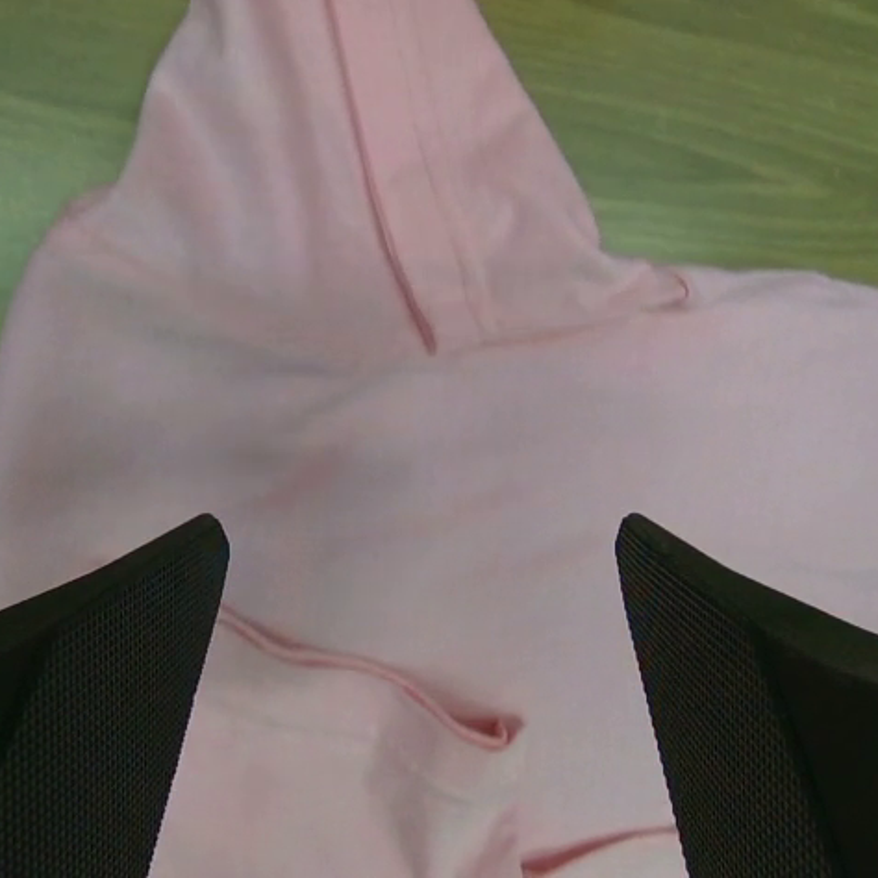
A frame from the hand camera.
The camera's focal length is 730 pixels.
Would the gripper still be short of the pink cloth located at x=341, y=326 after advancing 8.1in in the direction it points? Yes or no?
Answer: no
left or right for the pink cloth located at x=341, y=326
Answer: left
